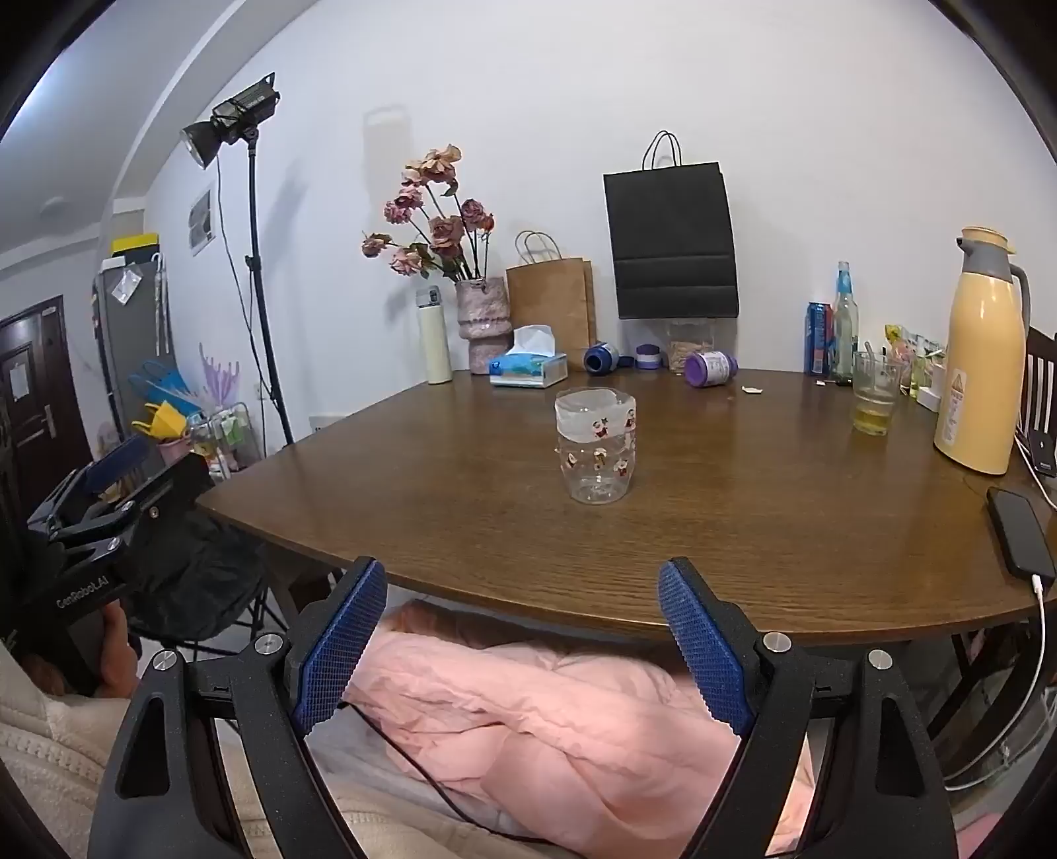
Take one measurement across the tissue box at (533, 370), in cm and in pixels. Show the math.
Physical size ≈ 16.4 cm
Endpoints: (489, 370), (567, 370)
Size in the image = 567 - 489 = 78 px
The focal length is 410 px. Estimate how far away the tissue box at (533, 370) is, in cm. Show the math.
Depth = focal length * physical size / size in the image = 410 * 16.4 / 78 = 86.2 cm
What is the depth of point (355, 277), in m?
1.182
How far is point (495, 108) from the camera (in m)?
0.799
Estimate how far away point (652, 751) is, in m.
0.170
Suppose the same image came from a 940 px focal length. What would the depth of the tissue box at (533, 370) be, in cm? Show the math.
Depth = focal length * physical size / size in the image = 940 * 16.4 / 78 = 197.6 cm
